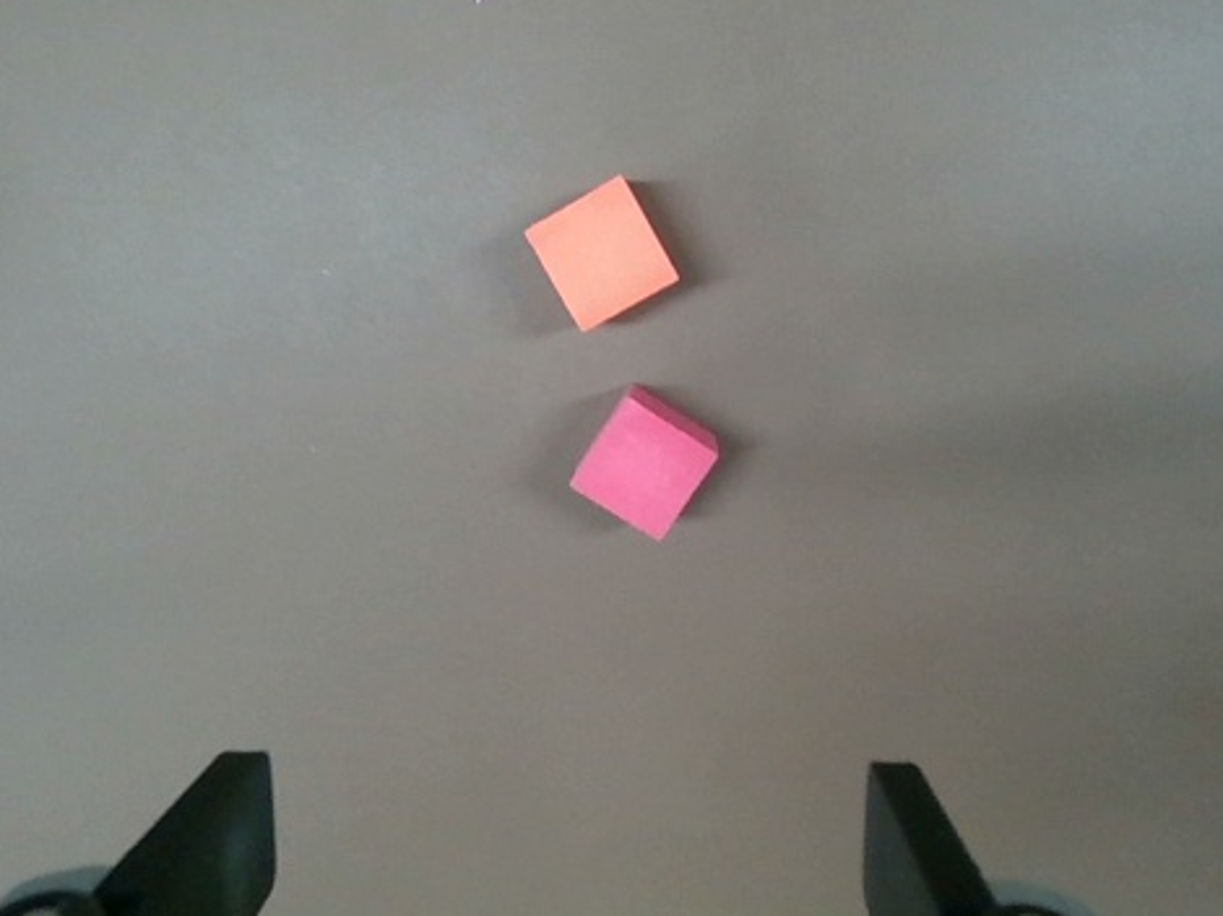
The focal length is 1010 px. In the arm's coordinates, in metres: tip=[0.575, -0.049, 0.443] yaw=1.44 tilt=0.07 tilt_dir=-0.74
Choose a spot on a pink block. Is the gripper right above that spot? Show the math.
Pink block: pixel (646, 461)
Spot straight below the gripper: (646, 440)
Gap right in the picture: about -0.001 m
Gap up in the picture: about -0.011 m
Picture right, in the arm's axes = (cos(yaw), sin(yaw)) = (cos(1.44), sin(1.44)) = (0.130, 0.991)
Picture up, in the arm's axes = (-sin(yaw), cos(yaw)) = (-0.991, 0.130)
Move = gap right * picture right + gap up * picture up = -0.001 * (0.130, 0.991) + (-0.011) * (-0.991, 0.130) = (0.011, -0.002) m
Goal = tip + move = (0.575, -0.049) + (0.011, -0.002) = (0.586, -0.051) m
Distance to move = sqrt(0.011^2 + (-0.002)^2) = 0.011 m
Lined up (within 0.02 m)? 0.011 < 0.02, so yes
